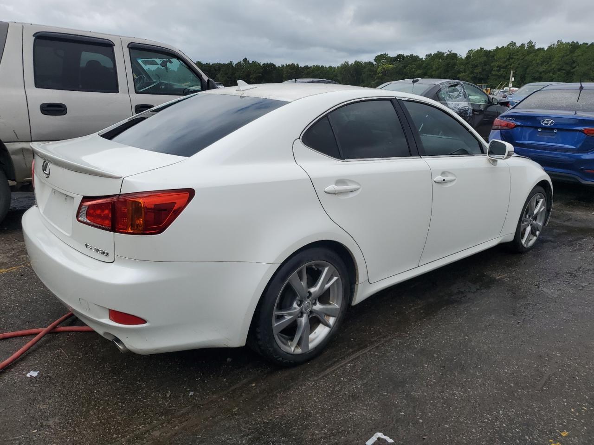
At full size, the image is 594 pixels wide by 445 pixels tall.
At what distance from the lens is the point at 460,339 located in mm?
3045

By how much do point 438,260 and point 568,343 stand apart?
960mm

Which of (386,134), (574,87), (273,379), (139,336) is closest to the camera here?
(139,336)

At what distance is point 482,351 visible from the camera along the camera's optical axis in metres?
2.91

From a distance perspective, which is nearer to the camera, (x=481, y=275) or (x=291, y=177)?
(x=291, y=177)

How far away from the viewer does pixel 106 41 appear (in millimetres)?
5293

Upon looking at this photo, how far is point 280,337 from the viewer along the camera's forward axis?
2.59 metres

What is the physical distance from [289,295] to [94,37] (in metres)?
4.19

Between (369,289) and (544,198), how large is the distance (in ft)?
8.63

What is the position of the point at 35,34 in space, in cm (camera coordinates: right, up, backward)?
(-261, 188, -479)

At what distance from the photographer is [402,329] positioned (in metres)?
3.14

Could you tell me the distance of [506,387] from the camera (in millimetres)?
2559

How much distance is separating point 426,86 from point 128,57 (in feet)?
19.3

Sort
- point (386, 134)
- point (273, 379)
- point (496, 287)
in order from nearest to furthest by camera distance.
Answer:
point (273, 379), point (386, 134), point (496, 287)

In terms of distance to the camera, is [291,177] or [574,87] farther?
[574,87]

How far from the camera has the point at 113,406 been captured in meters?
2.33

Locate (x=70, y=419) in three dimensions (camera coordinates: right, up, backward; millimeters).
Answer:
(-1052, -915, -2227)

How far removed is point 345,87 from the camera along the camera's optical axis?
318 centimetres

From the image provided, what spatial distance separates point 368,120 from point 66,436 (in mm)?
2340

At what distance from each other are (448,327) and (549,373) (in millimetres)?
650

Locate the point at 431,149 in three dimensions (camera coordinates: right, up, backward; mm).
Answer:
(944, 512, -3357)

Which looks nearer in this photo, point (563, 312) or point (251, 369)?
point (251, 369)

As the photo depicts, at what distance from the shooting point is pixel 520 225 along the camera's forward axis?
436cm
